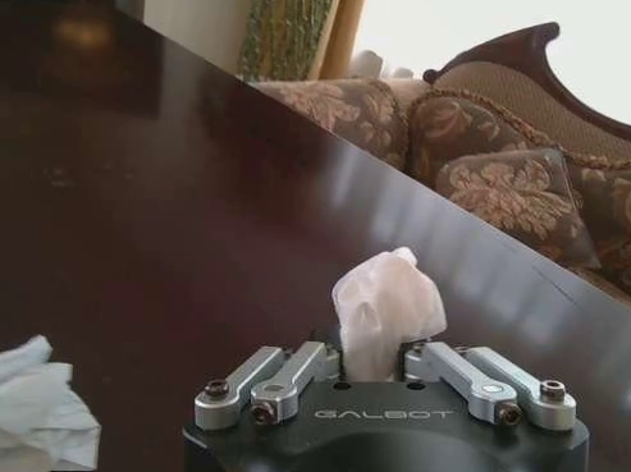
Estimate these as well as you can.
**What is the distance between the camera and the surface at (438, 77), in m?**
Its depth is about 1.658 m.

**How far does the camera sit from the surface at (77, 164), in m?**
The camera is 0.323 m from the surface at (77, 164).

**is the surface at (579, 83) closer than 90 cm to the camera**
no

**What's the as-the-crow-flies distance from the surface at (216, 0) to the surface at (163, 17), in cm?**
It's about 31.3 cm.

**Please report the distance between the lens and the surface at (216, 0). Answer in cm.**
The depth is 257.7 cm.

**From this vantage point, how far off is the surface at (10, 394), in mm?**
Somewhere near 166 mm.

